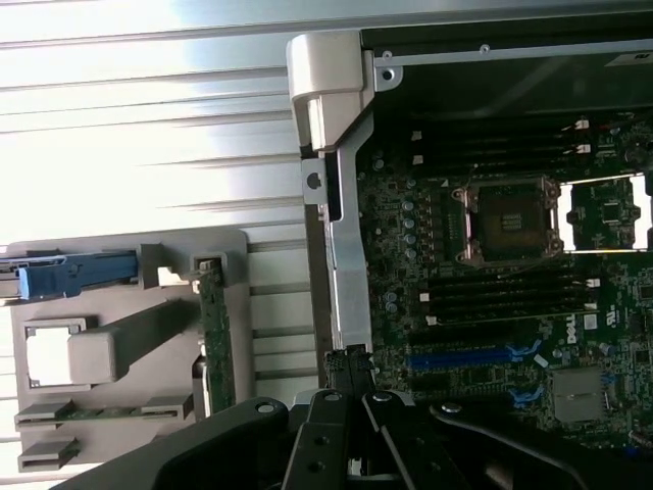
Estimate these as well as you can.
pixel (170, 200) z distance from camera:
37 centimeters
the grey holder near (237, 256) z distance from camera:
36 centimeters
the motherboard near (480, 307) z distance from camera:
35 centimeters
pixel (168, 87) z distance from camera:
36 centimeters
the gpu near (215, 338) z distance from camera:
31 centimeters
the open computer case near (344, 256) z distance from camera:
21 centimeters
